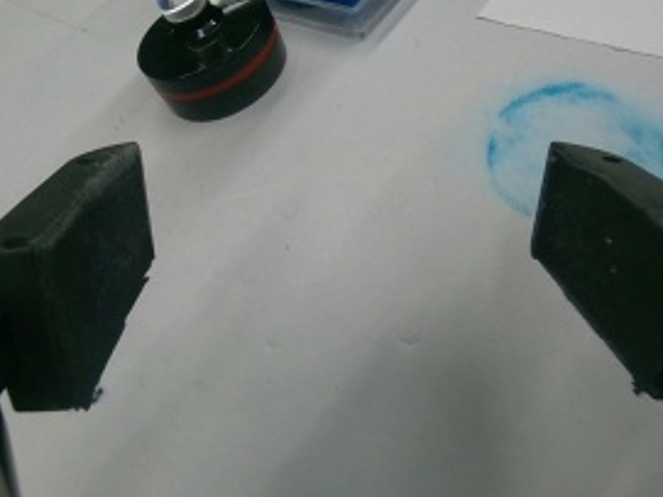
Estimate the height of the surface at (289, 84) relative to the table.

Measured up from the table, the surface at (289, 84) is at 0 millimetres.

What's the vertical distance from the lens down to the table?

The lens's height over the table is 124 millimetres.

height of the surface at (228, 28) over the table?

Measured up from the table, the surface at (228, 28) is at 23 millimetres.

